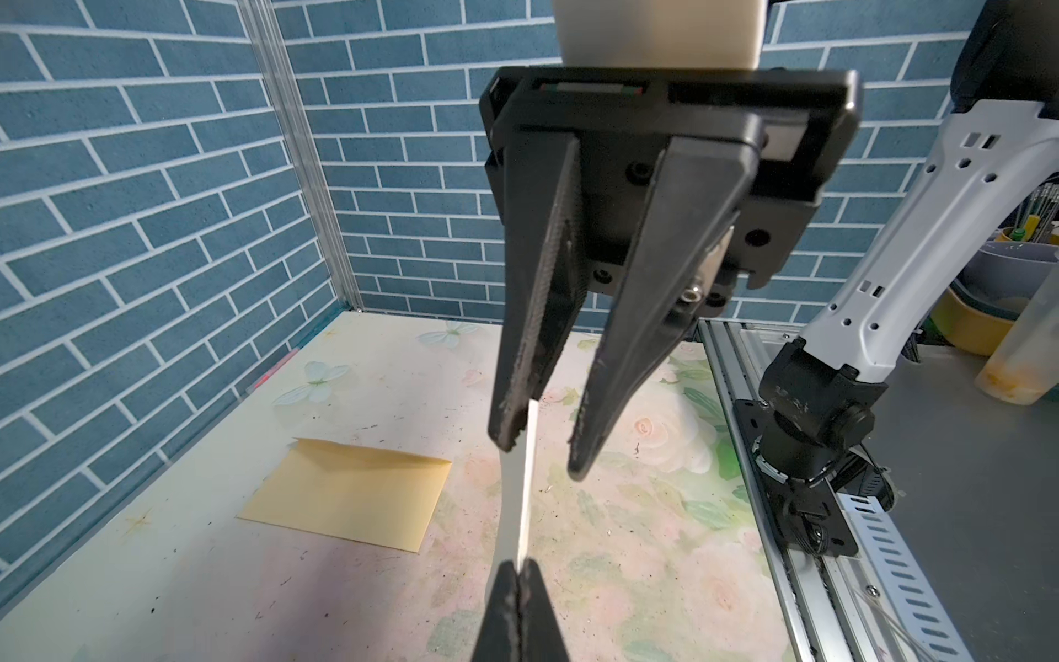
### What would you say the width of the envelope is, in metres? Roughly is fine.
0.11 meters

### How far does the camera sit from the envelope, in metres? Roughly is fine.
0.44 meters

